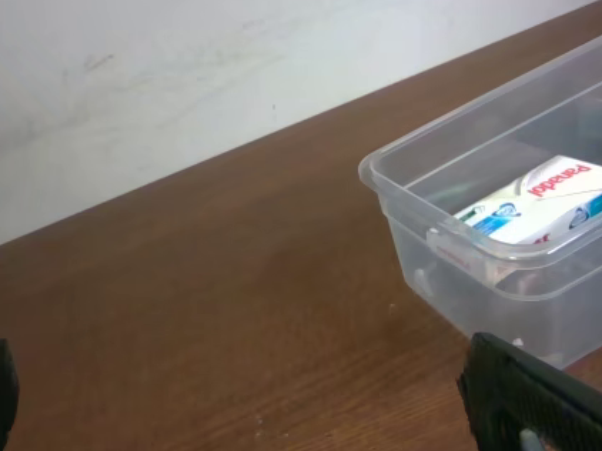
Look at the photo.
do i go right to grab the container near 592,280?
yes
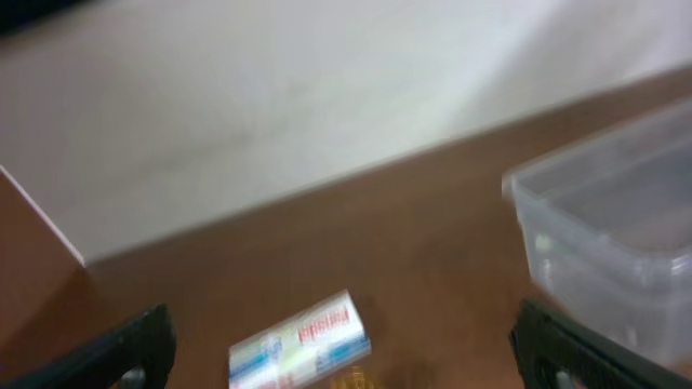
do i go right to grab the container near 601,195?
yes
